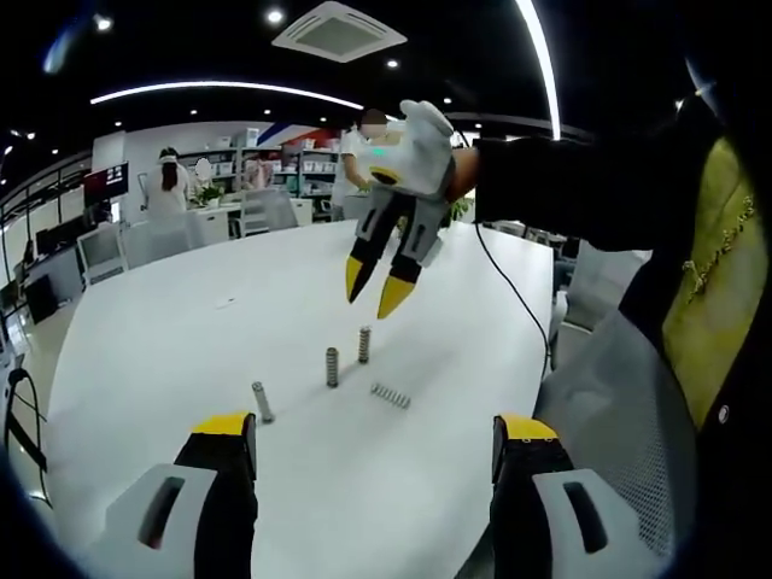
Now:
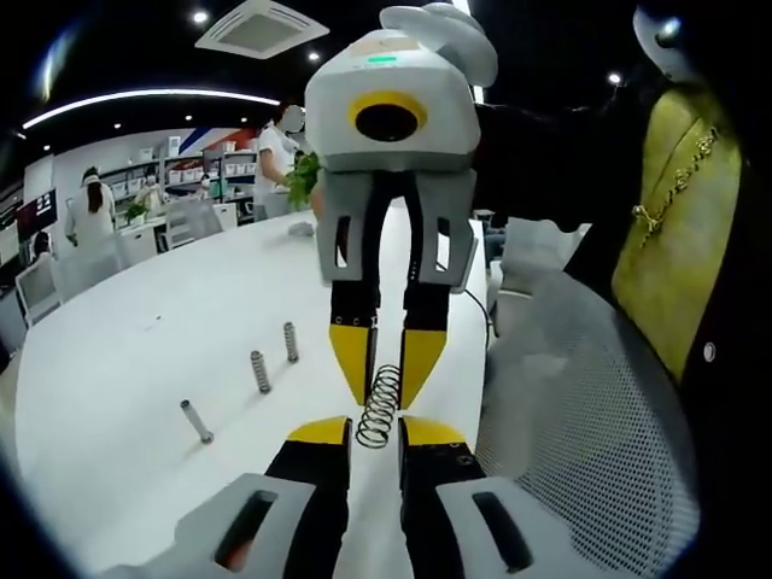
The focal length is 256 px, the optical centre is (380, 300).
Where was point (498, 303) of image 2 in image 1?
[559, 334]
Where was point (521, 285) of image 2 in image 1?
[584, 319]
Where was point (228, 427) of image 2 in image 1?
[291, 412]
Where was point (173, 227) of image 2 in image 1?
[247, 214]
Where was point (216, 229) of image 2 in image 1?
[292, 223]
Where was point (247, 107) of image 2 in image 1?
[327, 108]
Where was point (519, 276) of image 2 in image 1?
[583, 310]
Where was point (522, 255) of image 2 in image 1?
[588, 287]
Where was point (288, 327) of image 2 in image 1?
[365, 331]
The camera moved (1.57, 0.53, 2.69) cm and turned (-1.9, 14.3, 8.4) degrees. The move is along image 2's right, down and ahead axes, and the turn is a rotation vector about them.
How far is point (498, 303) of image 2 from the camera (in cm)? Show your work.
Same point in image 1: (559, 334)
Lens distortion: too large to triangulate
Depth ≈ 116.0 cm
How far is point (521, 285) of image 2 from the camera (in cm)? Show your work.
Same point in image 1: (584, 319)
Lens distortion: too large to triangulate
Depth ≈ 123.7 cm
